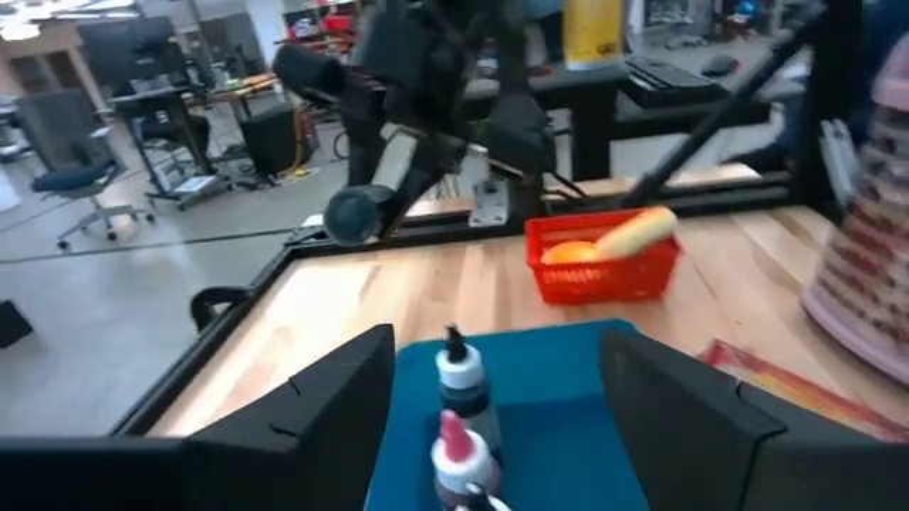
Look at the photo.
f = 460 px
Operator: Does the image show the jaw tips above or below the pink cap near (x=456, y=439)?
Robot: The jaw tips appear above the pink cap near (x=456, y=439) in the image.
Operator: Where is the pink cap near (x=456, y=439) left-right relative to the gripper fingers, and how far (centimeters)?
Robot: That's 1.1 cm to the left.
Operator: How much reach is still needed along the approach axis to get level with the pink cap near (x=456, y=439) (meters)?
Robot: The pink cap near (x=456, y=439): 0.081 m.
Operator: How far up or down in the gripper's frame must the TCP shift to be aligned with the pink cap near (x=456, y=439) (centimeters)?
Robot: Move the gripper 10.1 cm down.
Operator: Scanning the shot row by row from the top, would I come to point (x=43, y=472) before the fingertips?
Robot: No.
